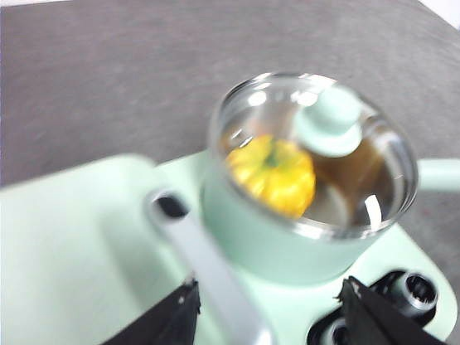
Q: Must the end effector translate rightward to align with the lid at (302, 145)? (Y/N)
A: Y.
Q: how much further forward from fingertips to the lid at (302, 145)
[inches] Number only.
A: 6
